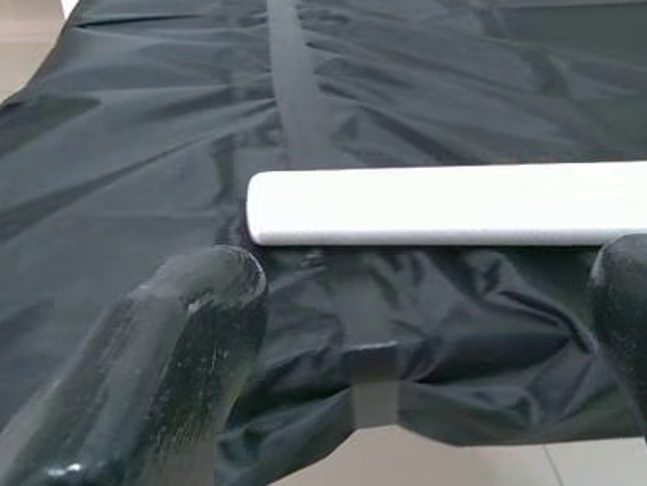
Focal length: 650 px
The distance between the lens and the white leg located at x=559, y=203 is 20 cm.
The spot at x=382, y=200 and the white leg located at x=559, y=203 sit about 6 cm from each other.
Relative to the camera, the spot at x=265, y=227 sits at a depth of 21 cm.
Measured from the camera, the spot at x=382, y=200 is 21 cm away.
In this image, the depth of the spot at x=545, y=234 is roughly 20 cm.
Measured point to point, the spot at x=545, y=234 and the spot at x=265, y=227 are 9 cm apart.
In terms of distance to the camera, between the spot at x=245, y=350 and the spot at x=604, y=203 the larger belongs to the spot at x=604, y=203.
For the spot at x=379, y=282 versus the spot at x=574, y=31, the deeper object is the spot at x=574, y=31.
